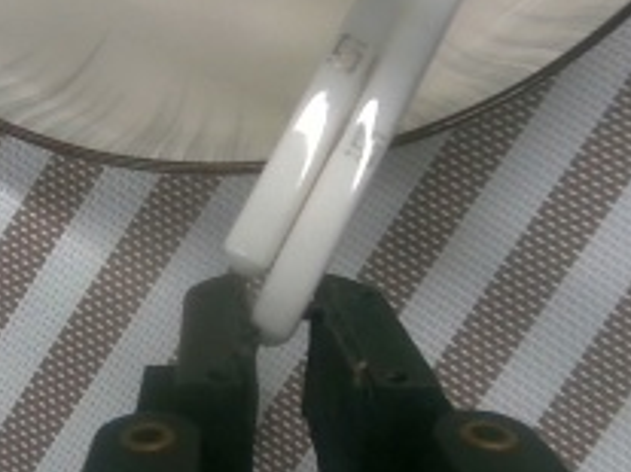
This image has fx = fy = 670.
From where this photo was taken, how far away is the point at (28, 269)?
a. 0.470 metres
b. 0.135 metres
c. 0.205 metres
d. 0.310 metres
b. 0.135 metres
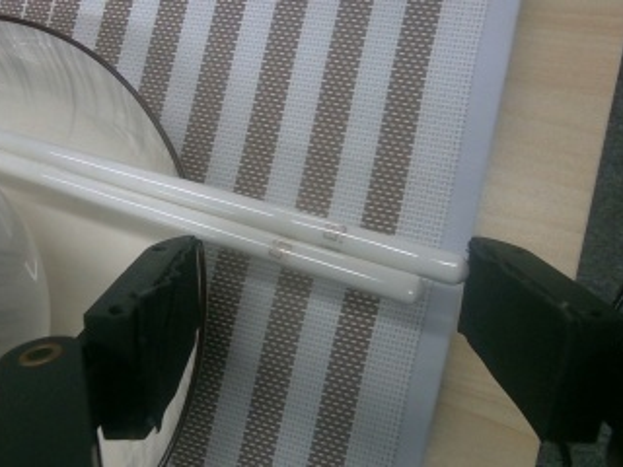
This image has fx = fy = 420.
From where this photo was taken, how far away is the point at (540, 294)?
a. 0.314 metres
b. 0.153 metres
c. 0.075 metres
c. 0.075 metres
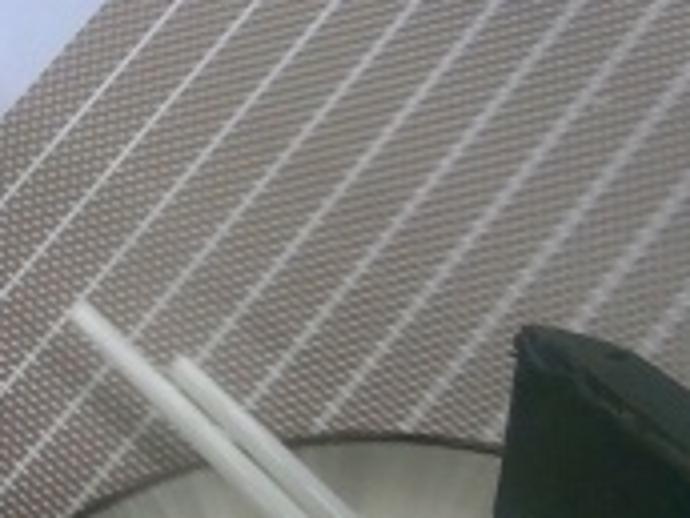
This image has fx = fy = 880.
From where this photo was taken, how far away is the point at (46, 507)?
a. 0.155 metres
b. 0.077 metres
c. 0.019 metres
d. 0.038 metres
a. 0.155 metres
